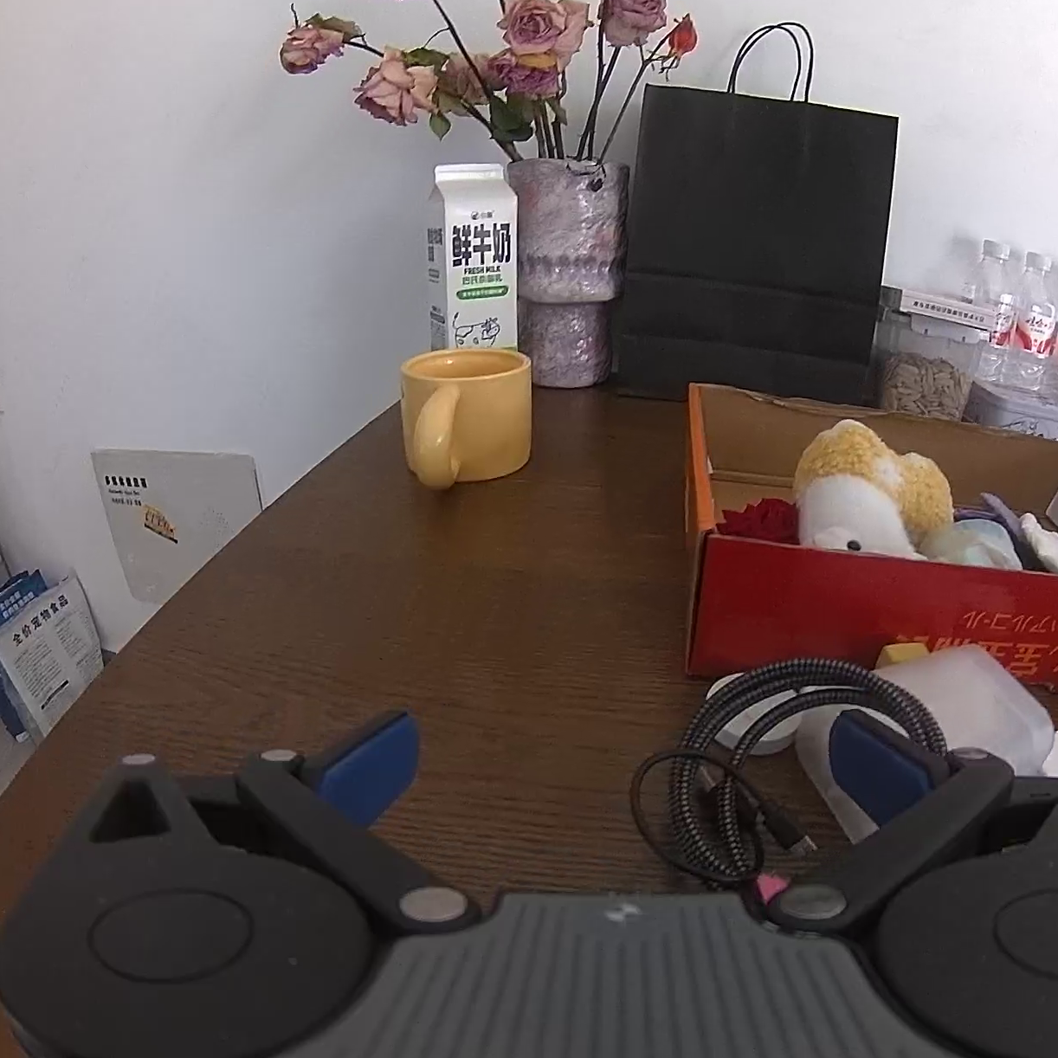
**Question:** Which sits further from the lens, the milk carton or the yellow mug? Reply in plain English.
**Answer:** The milk carton.

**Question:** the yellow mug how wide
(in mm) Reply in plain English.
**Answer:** 91mm or so.

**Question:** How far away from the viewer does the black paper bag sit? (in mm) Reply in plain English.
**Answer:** Approximately 549mm.

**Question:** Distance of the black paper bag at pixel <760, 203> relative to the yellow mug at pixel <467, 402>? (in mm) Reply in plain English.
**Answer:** Best guess: 362mm.

